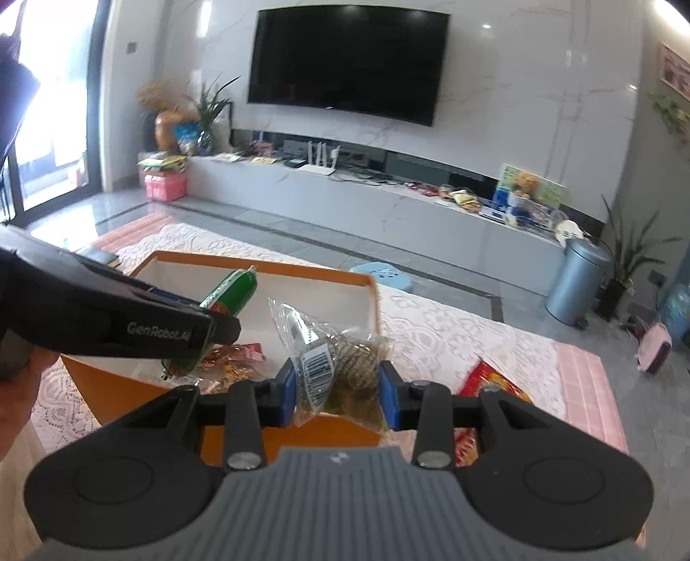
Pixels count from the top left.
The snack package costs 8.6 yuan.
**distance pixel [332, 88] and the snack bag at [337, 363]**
1.86 meters.

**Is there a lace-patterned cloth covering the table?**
Yes, a white lace-patterned cloth covers the table.

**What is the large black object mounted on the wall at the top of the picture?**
A flat-screen television

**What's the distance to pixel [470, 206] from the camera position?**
1.57 meters.

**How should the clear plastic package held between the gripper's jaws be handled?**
Grip it gently to avoid crushing it

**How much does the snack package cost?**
The snack package costs 8.6 yuan.

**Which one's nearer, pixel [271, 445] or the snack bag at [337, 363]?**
The snack bag at [337, 363].

